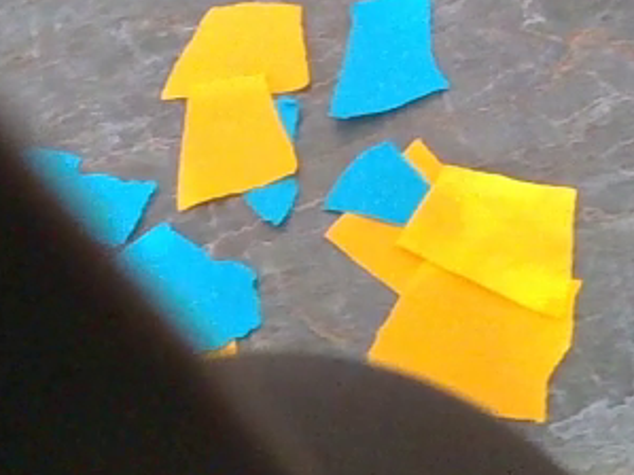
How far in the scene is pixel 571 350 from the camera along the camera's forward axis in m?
0.281

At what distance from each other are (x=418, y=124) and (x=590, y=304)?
99mm

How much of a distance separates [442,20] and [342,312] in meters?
0.143

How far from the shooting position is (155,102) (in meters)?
0.365

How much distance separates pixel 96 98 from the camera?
1.222 feet

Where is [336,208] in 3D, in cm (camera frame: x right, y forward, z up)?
(0.7, 32.1, 1.1)

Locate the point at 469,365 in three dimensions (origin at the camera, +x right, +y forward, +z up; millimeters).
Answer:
(51, 283, -43)

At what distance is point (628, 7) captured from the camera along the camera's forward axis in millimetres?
345

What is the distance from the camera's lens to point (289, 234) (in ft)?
1.052

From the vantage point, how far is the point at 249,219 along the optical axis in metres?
0.327

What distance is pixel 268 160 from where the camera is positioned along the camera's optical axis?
338 mm

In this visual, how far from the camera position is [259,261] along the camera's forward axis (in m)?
0.317

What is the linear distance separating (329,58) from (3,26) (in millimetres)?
173

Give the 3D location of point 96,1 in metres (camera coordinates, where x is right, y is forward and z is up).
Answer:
(-0.110, 0.404, 0.118)

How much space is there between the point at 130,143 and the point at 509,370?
18.4 cm

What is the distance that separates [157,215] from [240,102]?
0.201 ft

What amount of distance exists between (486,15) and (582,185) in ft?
0.306

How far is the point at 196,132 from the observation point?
0.351 m
